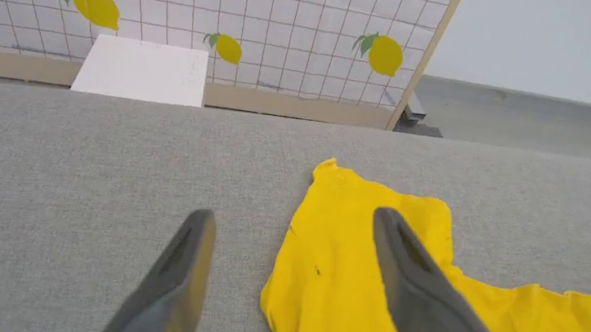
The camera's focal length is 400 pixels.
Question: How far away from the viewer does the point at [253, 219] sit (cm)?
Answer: 29.4 cm.

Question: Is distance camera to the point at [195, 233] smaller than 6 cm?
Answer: No.

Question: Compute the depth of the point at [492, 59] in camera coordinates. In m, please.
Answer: 1.161 m.

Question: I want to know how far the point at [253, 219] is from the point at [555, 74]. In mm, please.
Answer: 1260 mm.

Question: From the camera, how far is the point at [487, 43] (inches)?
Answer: 44.3 in.

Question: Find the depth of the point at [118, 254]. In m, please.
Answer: 0.248 m.

